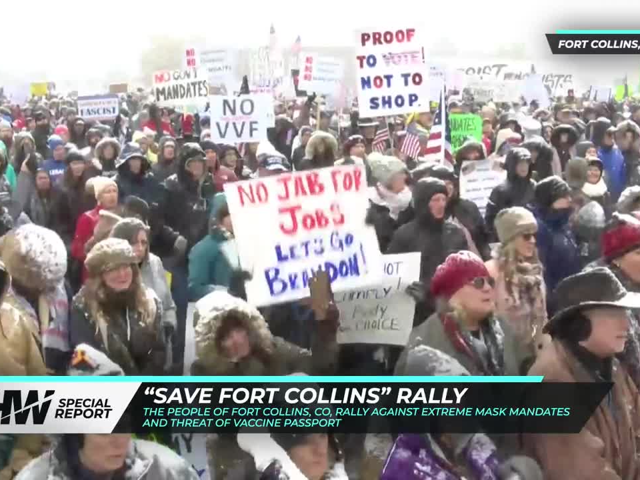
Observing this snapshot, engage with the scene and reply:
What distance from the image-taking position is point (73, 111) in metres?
18.7

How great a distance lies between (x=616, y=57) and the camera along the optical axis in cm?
414

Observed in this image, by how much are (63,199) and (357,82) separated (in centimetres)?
249

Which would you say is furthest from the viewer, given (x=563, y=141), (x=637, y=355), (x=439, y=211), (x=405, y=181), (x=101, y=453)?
(x=563, y=141)

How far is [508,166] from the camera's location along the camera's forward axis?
22.0 feet

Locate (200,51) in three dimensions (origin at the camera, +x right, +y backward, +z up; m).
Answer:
(-1.80, -14.27, 2.84)

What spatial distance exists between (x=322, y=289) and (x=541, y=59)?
177 cm

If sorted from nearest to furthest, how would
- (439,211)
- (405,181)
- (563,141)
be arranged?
(439,211) < (405,181) < (563,141)

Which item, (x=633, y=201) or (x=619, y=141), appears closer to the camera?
(x=633, y=201)

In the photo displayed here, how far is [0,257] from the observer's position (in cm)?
404

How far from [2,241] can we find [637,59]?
3.02m

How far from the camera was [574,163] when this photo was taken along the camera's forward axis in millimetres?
6686

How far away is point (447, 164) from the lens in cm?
813

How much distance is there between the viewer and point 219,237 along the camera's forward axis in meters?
4.71

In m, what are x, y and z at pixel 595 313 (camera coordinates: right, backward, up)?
(0.93, -3.22, -0.25)

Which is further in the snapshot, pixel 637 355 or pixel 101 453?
pixel 637 355

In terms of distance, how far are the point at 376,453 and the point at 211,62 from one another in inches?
462

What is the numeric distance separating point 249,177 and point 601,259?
4.13 m

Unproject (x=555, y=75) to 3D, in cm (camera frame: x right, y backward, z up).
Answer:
(425, -1716, 297)

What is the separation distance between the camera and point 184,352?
11.2 ft

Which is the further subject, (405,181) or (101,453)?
(405,181)

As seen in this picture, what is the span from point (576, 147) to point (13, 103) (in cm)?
2086

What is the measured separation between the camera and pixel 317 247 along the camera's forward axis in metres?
3.85
